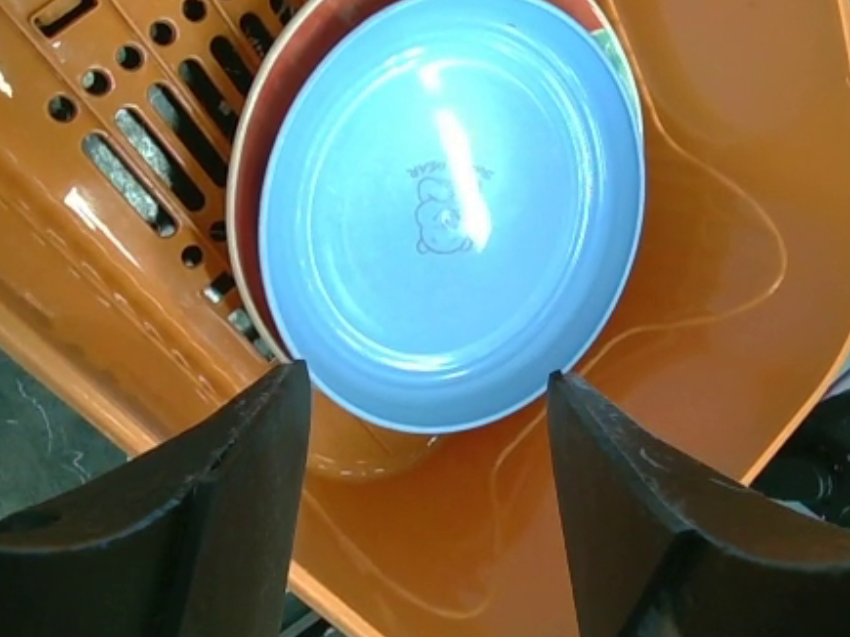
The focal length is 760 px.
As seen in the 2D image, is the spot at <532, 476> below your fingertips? Yes.
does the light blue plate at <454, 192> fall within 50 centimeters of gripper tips Yes.
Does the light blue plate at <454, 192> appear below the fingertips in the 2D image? No.
